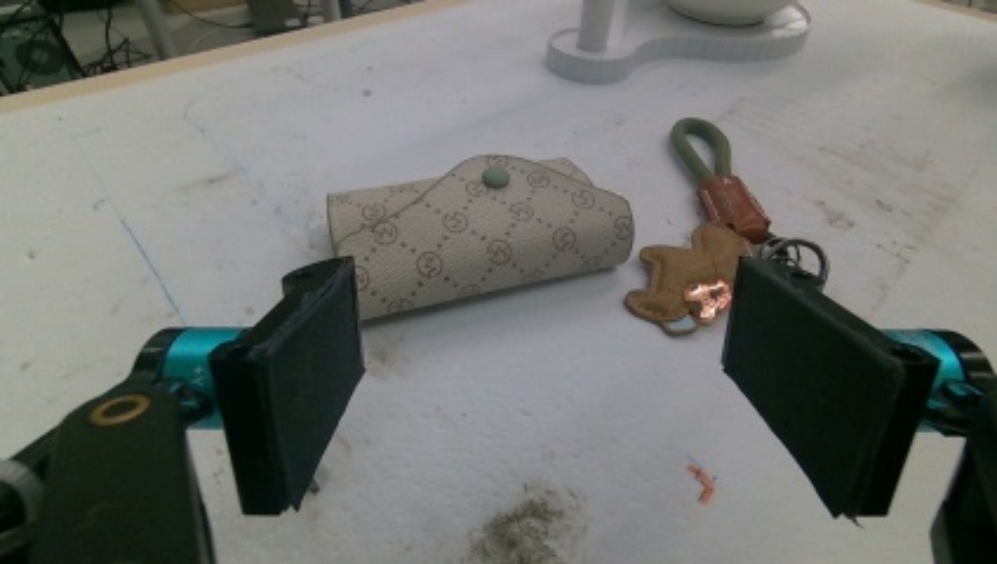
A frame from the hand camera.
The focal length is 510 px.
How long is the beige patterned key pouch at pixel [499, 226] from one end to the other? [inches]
4.1in
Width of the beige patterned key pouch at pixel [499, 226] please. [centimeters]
5.1cm
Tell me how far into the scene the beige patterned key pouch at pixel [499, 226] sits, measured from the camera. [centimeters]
18.0cm
